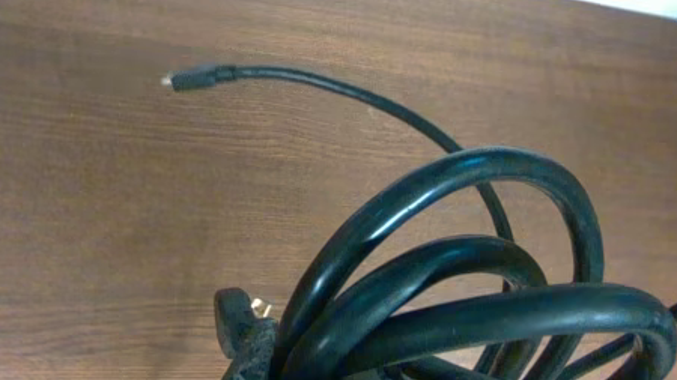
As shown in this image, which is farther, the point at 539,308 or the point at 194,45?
the point at 194,45

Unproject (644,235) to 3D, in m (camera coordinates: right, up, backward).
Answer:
(0.337, -0.049, -0.556)

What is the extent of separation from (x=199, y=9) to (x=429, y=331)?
46.2 cm

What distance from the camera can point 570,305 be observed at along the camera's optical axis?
0.08 meters

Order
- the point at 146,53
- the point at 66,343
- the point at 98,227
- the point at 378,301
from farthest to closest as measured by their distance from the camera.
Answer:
the point at 146,53
the point at 98,227
the point at 66,343
the point at 378,301

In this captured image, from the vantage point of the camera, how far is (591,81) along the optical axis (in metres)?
0.60

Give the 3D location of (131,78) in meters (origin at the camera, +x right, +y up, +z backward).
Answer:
(-0.187, 0.100, -0.426)

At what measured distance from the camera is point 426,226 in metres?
0.48

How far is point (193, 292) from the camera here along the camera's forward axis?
392 mm

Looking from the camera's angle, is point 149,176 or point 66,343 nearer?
point 66,343

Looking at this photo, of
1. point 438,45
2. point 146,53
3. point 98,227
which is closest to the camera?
point 98,227

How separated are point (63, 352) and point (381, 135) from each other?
33.0cm

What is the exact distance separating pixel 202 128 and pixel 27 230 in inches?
6.38

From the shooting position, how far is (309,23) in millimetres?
501

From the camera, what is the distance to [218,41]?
0.46 m

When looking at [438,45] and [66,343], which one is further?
[438,45]

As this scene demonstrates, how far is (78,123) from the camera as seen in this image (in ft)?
1.31

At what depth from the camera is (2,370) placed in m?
0.34

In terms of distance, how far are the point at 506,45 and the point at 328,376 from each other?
22.45 inches

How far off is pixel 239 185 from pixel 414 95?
0.689 feet

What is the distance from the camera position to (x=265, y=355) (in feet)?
0.25

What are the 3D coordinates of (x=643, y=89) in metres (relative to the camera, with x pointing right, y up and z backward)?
(0.380, 0.127, -0.625)

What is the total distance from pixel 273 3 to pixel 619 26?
18.12 inches
